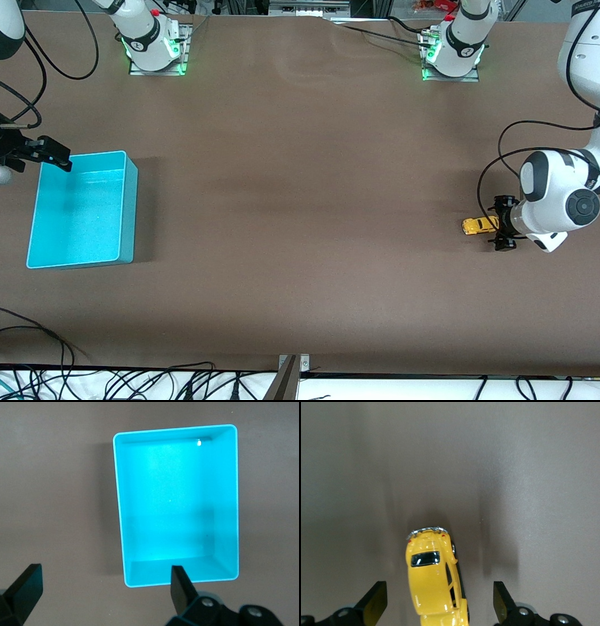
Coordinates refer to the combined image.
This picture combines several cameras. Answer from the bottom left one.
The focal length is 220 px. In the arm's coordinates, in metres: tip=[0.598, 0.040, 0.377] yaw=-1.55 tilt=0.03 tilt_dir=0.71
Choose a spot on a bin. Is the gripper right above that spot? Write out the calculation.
Bin: at (176, 506)
Where the gripper would land: (119, 508)
Error right in the image: about 0.135 m
Error up in the image: about -0.015 m
Image right, in the arm's axes = (cos(yaw), sin(yaw)) = (cos(-1.55), sin(-1.55)) = (0.021, -1.000)
Image up, in the arm's axes = (-sin(yaw), cos(yaw)) = (1.000, 0.021)
Move = error right * image right + error up * image up = 0.135 * (0.021, -1.000) + (-0.015) * (1.000, 0.021) = (-0.012, -0.135) m
New position = tip + move = (0.598, 0.040) + (-0.012, -0.135) = (0.586, -0.095) m
Distance to move = sqrt((-0.012)^2 + (-0.135)^2) = 0.136 m
Lined up (within 0.02 m)? 0.136 >= 0.02, so no
